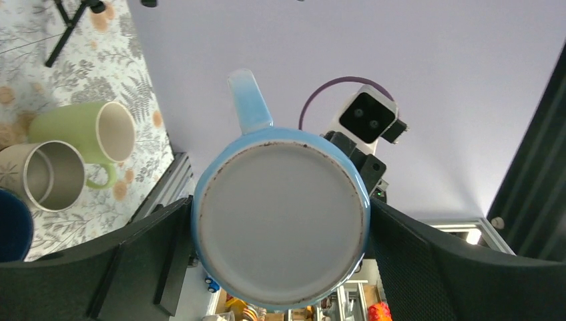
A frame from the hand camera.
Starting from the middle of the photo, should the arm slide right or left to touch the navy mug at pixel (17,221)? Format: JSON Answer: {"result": "left"}
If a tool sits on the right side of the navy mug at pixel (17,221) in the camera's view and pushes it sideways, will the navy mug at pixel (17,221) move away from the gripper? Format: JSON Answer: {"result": "yes"}
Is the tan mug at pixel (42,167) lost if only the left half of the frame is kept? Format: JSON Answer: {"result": "no"}
